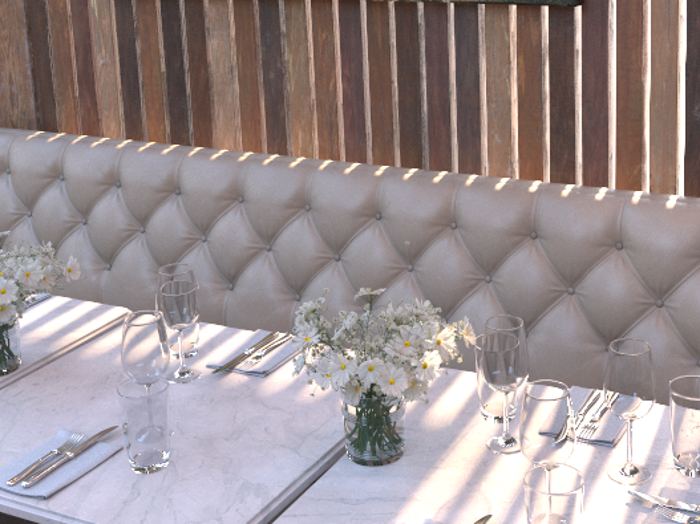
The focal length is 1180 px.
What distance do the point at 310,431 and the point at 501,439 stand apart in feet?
1.23

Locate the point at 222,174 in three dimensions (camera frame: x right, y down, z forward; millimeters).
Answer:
(-389, -270, 3637)

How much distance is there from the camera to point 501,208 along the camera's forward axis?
318 cm

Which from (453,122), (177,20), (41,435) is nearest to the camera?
(41,435)

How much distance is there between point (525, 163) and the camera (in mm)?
3330

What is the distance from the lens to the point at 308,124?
3662 millimetres

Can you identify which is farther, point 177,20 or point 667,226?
point 177,20

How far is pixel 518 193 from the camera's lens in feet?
10.4

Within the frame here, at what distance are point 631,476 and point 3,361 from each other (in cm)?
138

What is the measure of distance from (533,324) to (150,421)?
1.29 meters

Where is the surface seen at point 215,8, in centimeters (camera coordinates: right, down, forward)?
(-43, -80, 370)

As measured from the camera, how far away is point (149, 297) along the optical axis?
3776 mm

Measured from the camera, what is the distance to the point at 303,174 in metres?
3.52

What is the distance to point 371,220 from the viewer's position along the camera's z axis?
11.2 feet

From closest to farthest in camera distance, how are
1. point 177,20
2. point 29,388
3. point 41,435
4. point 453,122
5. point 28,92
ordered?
point 41,435 → point 29,388 → point 453,122 → point 177,20 → point 28,92

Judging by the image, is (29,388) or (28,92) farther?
(28,92)

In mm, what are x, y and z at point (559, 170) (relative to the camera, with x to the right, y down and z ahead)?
(591, -256, 3283)

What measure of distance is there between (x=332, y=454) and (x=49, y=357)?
83cm

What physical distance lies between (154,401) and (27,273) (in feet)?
1.81

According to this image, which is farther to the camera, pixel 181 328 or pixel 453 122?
pixel 453 122

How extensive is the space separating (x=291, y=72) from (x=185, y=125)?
18.6 inches

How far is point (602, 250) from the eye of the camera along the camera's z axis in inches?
120

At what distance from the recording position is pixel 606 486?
82.4 inches
